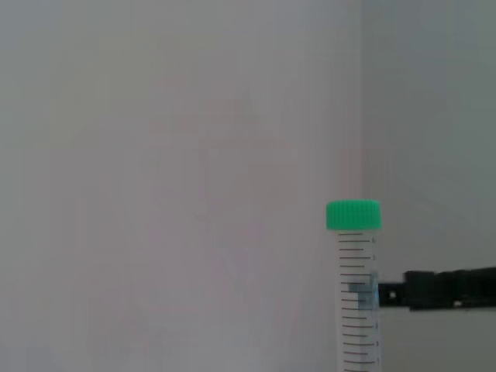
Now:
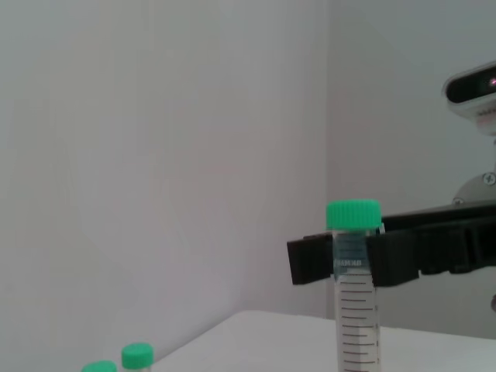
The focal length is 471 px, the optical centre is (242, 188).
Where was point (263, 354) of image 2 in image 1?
out of view
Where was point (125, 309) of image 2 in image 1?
out of view
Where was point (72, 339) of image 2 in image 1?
out of view
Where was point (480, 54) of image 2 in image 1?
out of view
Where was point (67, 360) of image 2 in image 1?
out of view
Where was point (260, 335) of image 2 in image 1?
out of view
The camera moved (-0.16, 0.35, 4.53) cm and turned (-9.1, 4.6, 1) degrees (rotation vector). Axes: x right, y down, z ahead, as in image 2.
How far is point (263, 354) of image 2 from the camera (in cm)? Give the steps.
Same point in image 1: out of view, so can't triangulate
Depth by eye ≈ 60.8 cm
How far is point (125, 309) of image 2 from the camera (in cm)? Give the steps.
Same point in image 1: out of view, so can't triangulate
Depth by eye ≈ 53.9 cm
